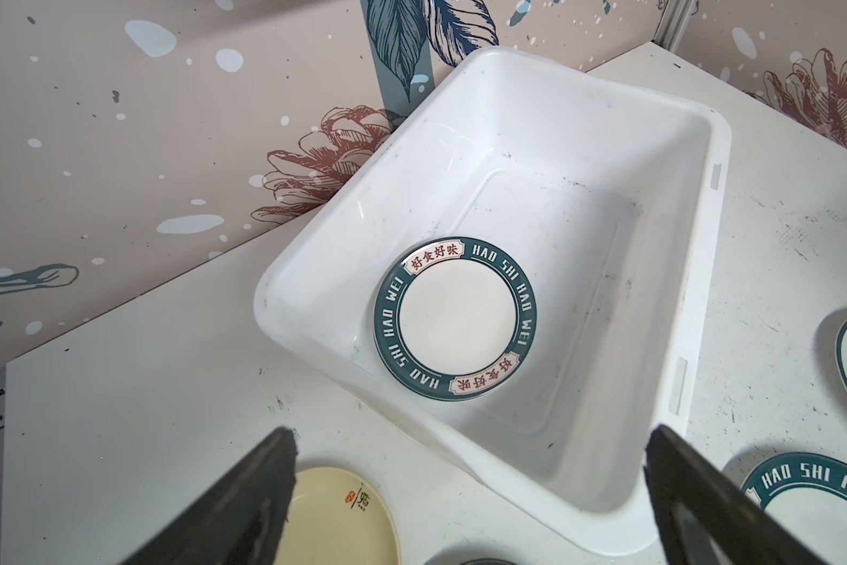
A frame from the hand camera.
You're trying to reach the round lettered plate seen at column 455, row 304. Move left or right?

It's left for the round lettered plate seen at column 455, row 304.

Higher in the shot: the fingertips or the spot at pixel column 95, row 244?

In the shot, the spot at pixel column 95, row 244 appears higher than the fingertips.

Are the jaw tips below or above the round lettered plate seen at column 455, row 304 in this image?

The jaw tips appear below the round lettered plate seen at column 455, row 304 in the image.

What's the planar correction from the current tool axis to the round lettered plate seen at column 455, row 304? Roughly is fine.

The alignment correction needed for the round lettered plate seen at column 455, row 304 in gripper coordinates is 1 cm to the left and 17 cm down.

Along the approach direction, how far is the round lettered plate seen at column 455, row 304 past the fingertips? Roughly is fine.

About 28 cm along the axis.

